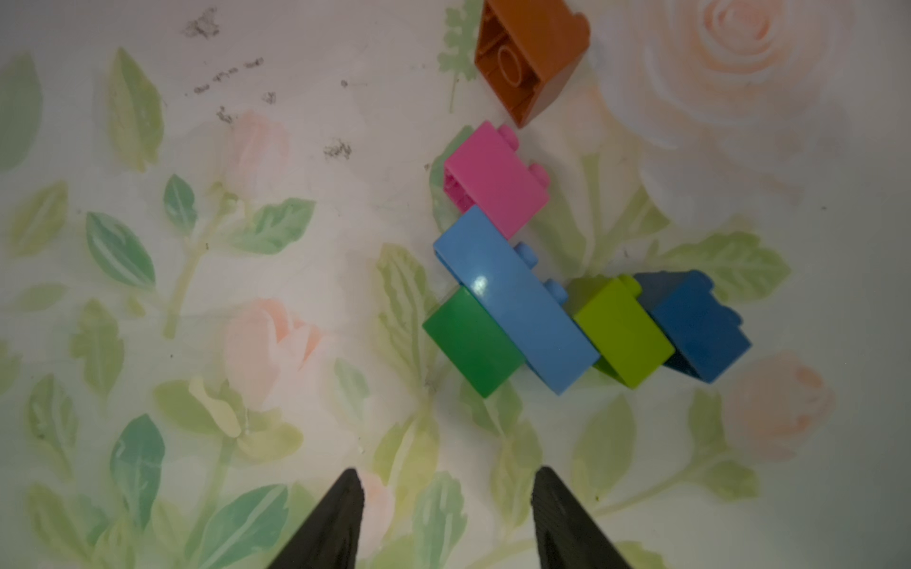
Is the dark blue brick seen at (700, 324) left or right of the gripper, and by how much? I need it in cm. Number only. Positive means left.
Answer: -8.9
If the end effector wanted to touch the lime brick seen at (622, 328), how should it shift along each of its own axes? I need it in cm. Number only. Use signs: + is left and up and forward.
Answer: (-6.1, +2.8, +3.5)
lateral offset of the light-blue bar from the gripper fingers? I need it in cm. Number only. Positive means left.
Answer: -2.2
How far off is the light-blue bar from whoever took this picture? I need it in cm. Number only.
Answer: 11.3
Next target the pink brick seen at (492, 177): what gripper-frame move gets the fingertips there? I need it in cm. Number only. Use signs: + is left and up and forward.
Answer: (-1.4, +7.3, +5.3)
